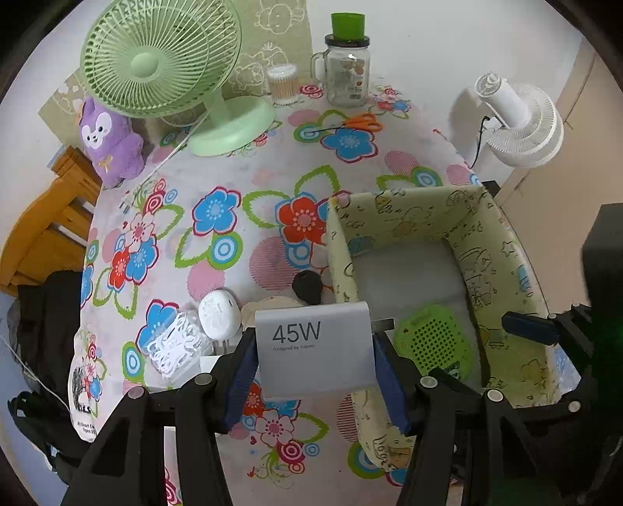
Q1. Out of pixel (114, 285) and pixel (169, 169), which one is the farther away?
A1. Pixel (169, 169)

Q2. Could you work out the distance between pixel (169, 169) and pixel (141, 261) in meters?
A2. 0.182m

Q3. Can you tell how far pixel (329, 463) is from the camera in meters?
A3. 0.188m

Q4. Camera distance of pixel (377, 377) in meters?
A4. 0.103m

